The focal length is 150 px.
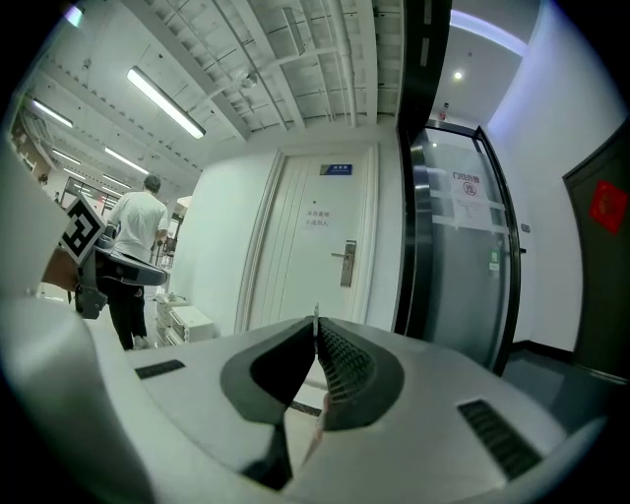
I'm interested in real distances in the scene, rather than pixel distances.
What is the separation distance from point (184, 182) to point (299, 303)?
4135 millimetres

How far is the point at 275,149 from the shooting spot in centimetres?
158.0

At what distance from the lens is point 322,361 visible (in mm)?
94

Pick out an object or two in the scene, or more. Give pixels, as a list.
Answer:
- thin key (316,313)

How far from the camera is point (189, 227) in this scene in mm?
1546

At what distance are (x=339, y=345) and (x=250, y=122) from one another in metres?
2.704

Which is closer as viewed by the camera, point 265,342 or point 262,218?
point 265,342

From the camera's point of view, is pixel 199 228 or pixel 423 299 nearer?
pixel 423 299

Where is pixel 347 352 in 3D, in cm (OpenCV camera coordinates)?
(1.7, 5.8, 7.1)

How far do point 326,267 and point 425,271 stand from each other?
677 millimetres

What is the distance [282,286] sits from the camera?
114.0 cm

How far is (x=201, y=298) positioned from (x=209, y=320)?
273mm

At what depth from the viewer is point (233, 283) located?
1200mm

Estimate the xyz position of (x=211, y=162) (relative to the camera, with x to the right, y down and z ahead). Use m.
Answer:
(-1.638, -1.332, 1.843)

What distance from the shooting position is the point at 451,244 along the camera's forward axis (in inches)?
31.06

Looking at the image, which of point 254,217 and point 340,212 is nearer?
point 340,212

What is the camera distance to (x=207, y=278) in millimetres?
1284

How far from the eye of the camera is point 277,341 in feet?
0.230
